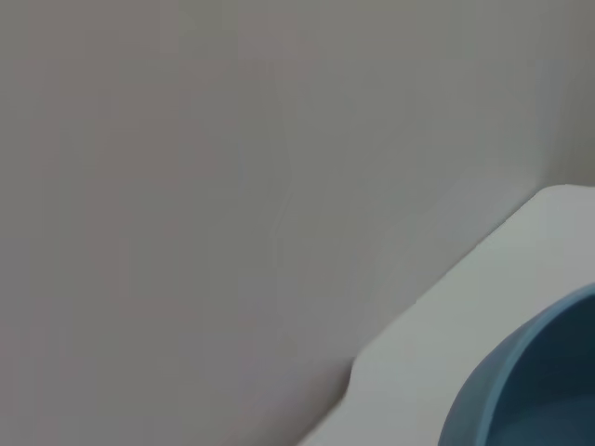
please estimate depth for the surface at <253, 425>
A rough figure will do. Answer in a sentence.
I'd estimate 406 mm.
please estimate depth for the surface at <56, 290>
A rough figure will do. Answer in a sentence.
I'd estimate 291 mm.
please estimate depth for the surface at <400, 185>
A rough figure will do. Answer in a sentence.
I'd estimate 468 mm.
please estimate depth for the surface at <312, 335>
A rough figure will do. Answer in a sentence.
I'd estimate 436 mm.
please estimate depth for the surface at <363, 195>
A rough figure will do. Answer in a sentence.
I'd estimate 437 mm.
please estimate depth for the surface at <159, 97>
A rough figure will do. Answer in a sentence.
I'd estimate 301 mm.
